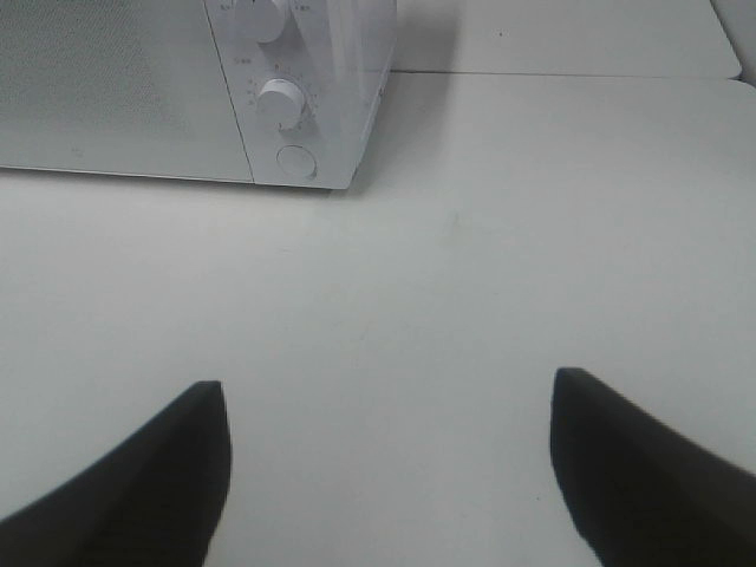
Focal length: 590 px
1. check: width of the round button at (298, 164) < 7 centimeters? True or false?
True.
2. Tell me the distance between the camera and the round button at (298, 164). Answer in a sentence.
It's roughly 52.3 centimeters from the lens.
